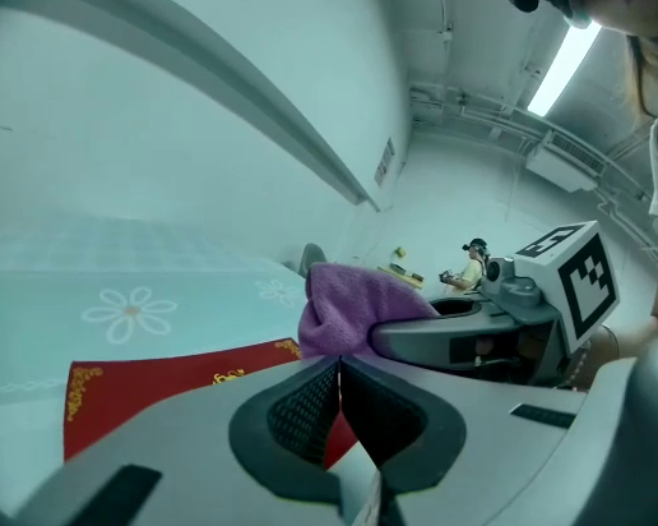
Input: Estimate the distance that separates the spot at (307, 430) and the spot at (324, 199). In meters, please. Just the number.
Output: 1.675
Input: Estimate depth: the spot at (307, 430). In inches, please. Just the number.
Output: 2.7
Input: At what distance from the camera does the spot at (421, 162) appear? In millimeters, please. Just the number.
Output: 2516
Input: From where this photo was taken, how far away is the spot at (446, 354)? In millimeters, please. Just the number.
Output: 106
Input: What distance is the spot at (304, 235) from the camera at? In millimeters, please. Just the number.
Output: 1576
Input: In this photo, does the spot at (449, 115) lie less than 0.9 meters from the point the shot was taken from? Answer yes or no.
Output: No
